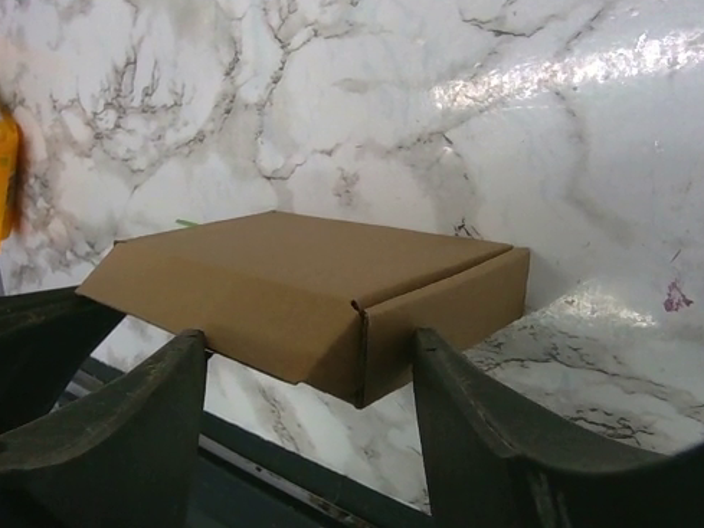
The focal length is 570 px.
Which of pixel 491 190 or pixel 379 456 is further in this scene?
pixel 379 456

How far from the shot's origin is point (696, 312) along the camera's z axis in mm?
159

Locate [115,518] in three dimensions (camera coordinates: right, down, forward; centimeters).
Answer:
(-3.7, 3.9, 8.5)

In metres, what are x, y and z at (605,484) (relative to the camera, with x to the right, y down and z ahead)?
(0.021, 0.018, 0.047)

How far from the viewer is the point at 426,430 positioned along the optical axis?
5.24 inches

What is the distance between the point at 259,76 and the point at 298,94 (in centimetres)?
2.9

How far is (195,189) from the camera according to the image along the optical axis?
0.321 meters

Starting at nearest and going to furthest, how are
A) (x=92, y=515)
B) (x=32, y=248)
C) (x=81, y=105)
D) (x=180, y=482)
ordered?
(x=92, y=515) → (x=180, y=482) → (x=81, y=105) → (x=32, y=248)

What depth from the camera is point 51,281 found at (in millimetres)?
523

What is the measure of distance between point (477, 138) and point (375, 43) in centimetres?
5.8

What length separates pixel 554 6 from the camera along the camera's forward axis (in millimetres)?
170

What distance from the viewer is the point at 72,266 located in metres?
0.477

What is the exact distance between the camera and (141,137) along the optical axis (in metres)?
0.352

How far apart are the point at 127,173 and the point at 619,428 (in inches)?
12.84

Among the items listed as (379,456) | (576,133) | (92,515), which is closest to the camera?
(92,515)

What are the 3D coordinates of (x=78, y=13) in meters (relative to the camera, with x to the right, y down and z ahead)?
(-0.188, -0.172, 0.381)

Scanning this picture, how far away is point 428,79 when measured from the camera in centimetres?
20.4

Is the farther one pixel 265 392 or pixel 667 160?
pixel 265 392

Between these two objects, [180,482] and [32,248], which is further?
[32,248]

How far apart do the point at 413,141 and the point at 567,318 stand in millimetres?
84

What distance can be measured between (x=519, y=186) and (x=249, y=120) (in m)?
0.145

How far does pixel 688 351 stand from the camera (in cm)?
16.2

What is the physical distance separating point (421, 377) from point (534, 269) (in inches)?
2.85
